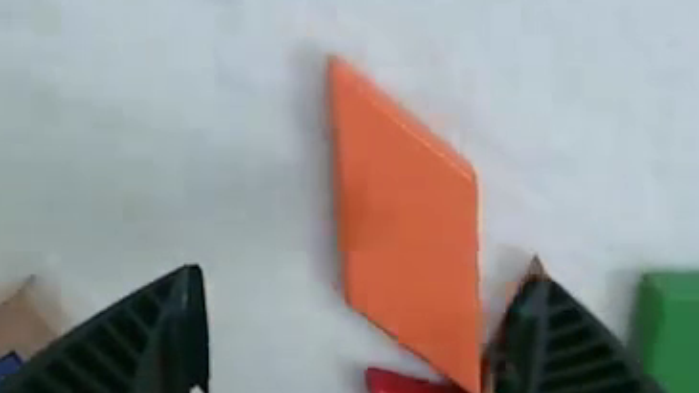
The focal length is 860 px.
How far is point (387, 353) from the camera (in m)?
0.182
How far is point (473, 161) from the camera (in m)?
0.164
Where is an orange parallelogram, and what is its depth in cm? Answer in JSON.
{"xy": [405, 188], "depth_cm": 15.9}
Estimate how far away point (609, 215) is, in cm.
16.6
